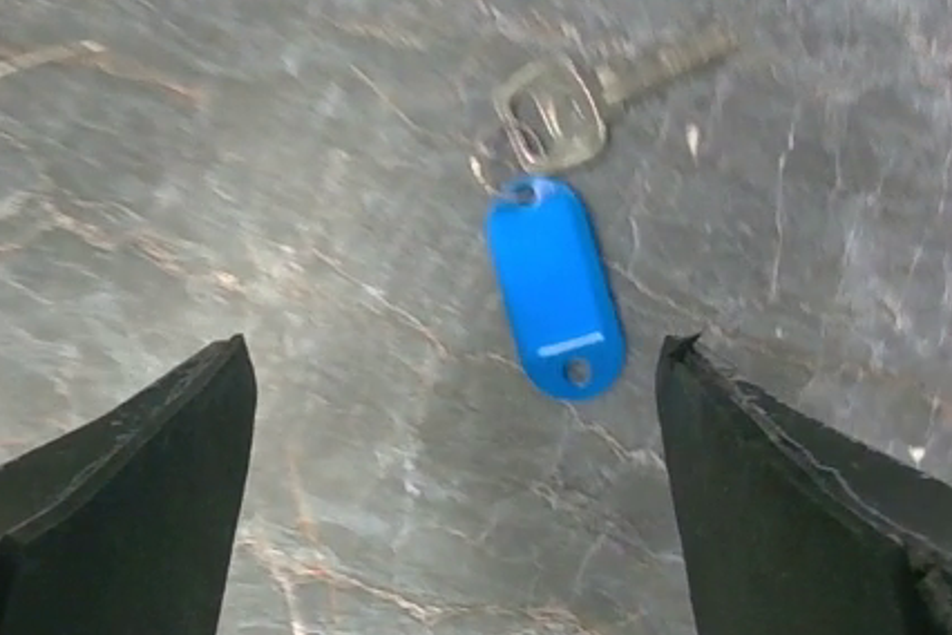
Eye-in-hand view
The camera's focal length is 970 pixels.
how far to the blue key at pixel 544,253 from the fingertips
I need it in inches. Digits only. 2.4
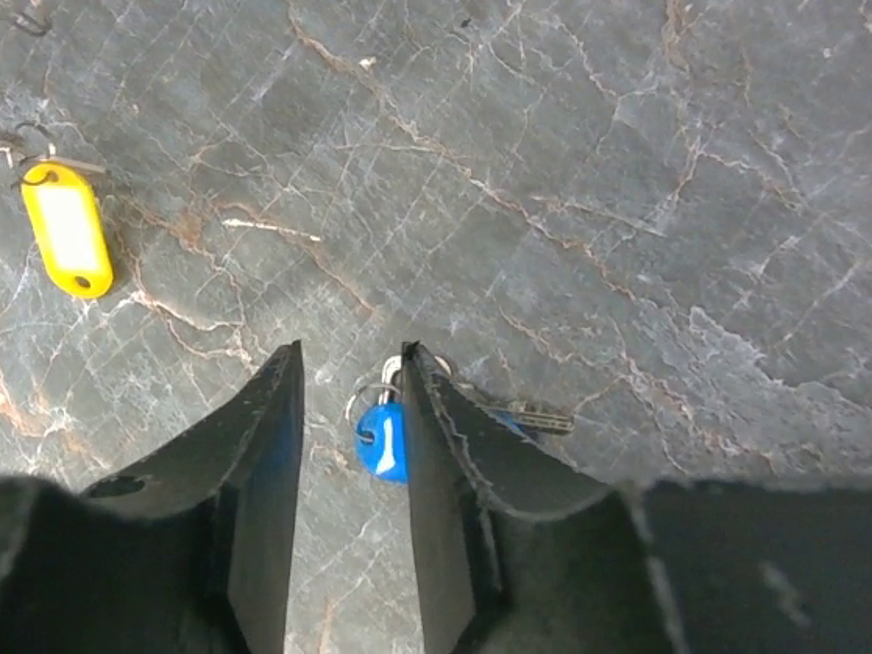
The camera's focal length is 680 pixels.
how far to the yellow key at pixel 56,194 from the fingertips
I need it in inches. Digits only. 4.3
